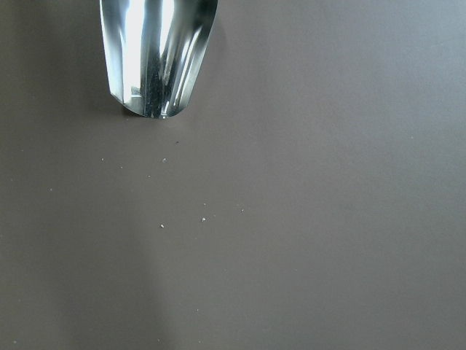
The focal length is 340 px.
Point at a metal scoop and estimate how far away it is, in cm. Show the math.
Pixel: (156, 39)
Endpoints: (105, 59), (202, 59)
Span in pixels = 202 - 105 = 97 px
Physical span: about 8.2 cm
Depth = focal length * physical span / span in pixels = 340 * 8.2 / 97 = 28.7 cm
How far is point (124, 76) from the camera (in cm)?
29.3
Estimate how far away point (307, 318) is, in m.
0.332
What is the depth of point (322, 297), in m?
0.333
